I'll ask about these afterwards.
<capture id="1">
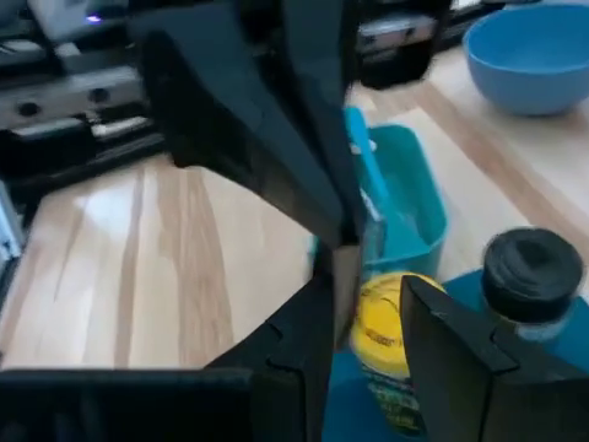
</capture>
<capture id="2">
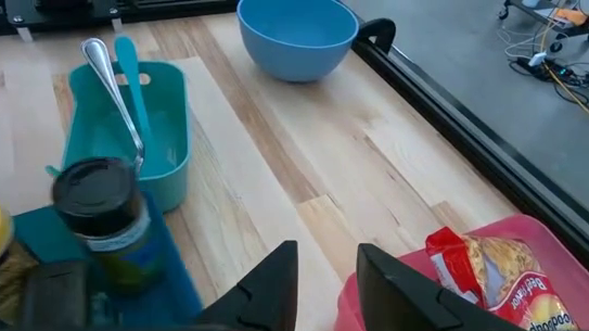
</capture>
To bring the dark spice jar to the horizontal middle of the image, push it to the right.
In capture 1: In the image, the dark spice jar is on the right.
